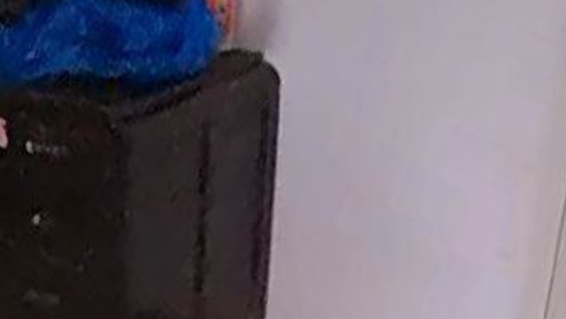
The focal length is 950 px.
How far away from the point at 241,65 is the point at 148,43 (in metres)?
0.22

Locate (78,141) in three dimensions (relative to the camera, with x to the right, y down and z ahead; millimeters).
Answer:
(-308, -27, 1466)

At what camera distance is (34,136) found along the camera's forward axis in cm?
150.2

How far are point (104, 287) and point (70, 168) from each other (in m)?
0.20

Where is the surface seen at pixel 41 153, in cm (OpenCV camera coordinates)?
(-37.3, -0.9, 150.5)

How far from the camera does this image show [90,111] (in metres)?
1.46

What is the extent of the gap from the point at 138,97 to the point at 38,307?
406mm

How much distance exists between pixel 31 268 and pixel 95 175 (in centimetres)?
22.3

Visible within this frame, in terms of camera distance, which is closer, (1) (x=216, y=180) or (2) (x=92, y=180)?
(2) (x=92, y=180)

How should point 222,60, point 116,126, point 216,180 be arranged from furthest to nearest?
point 216,180, point 222,60, point 116,126

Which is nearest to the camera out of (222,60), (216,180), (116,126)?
(116,126)

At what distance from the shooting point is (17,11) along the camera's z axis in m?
1.55

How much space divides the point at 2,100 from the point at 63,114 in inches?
4.74

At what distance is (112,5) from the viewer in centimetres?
148.0

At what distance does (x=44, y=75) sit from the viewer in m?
1.50

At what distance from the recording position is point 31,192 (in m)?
1.52

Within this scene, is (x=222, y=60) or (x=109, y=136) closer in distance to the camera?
(x=109, y=136)

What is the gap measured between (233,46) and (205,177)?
0.25 metres

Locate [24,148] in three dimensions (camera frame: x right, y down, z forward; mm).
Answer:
(-400, -17, 1510)

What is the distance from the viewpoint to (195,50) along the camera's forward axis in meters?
1.46

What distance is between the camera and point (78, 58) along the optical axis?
1477mm

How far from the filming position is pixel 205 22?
1527mm
